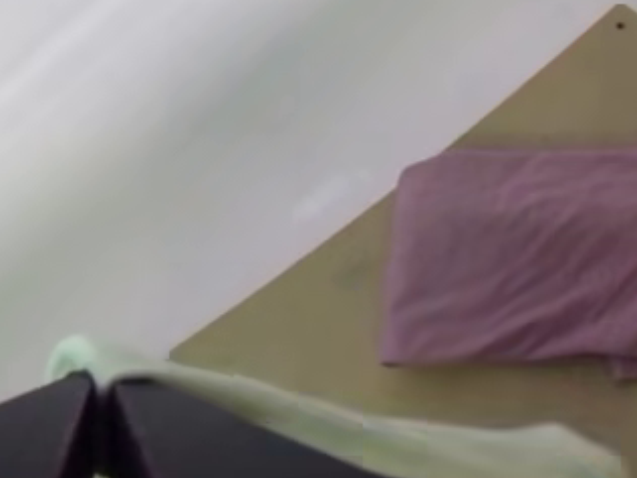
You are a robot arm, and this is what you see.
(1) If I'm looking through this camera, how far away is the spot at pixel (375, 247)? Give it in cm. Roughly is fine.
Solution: From where the picture was taken, the spot at pixel (375, 247) is about 51cm away.
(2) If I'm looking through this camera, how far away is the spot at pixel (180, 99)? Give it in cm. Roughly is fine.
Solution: From where the picture was taken, the spot at pixel (180, 99) is about 47cm away.
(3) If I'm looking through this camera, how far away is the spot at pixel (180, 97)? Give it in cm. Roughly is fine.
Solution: From where the picture was taken, the spot at pixel (180, 97) is about 47cm away.
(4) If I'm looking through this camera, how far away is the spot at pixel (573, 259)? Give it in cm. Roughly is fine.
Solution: From where the picture was taken, the spot at pixel (573, 259) is about 41cm away.
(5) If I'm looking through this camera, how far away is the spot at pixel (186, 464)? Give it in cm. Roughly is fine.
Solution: From where the picture was taken, the spot at pixel (186, 464) is about 6cm away.
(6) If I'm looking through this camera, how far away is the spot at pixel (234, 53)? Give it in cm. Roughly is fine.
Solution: From where the picture was taken, the spot at pixel (234, 53) is about 47cm away.
